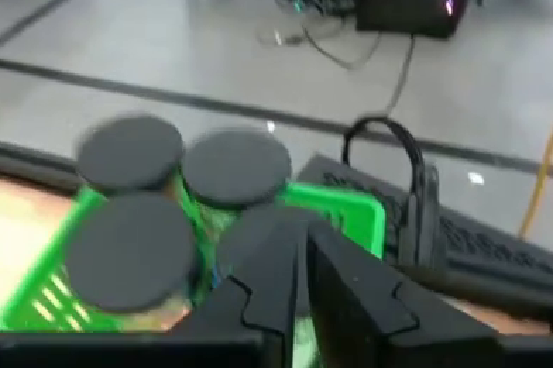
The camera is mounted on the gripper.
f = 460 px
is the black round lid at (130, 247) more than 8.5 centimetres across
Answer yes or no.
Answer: No
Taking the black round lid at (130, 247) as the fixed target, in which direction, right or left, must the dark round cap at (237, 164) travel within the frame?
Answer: Left
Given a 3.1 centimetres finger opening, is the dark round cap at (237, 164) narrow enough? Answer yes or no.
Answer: No
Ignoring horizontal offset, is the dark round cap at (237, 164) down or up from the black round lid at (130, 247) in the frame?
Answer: Up
